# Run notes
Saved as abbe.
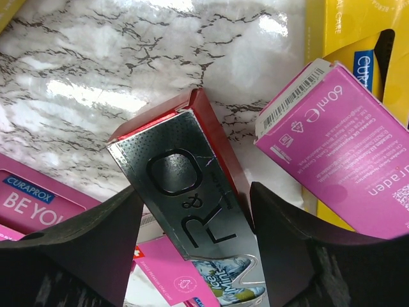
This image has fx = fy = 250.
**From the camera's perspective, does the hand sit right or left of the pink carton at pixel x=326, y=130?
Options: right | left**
left

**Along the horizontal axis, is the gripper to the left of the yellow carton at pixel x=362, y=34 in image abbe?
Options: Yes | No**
Yes

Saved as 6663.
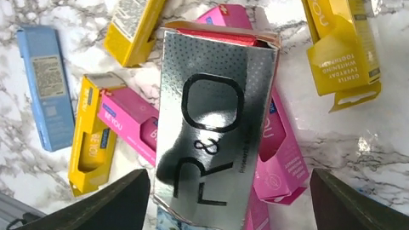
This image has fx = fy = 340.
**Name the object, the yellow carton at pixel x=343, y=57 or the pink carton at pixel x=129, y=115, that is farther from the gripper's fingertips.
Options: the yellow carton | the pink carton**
the pink carton

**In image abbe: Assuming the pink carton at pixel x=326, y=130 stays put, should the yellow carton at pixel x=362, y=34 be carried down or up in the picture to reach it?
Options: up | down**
down

